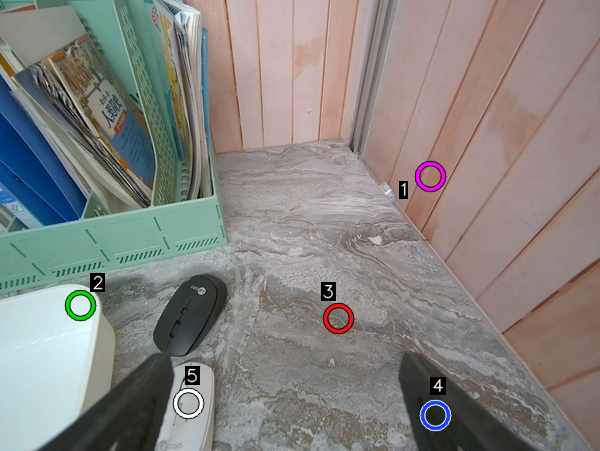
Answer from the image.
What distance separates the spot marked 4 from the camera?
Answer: 3.1 inches
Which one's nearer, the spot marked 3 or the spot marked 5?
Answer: The spot marked 5
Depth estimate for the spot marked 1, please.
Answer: 17.8 inches
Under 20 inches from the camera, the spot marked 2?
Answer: Yes
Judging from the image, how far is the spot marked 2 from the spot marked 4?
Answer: 14.1 inches
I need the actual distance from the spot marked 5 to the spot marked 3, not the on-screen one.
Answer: 7.2 inches
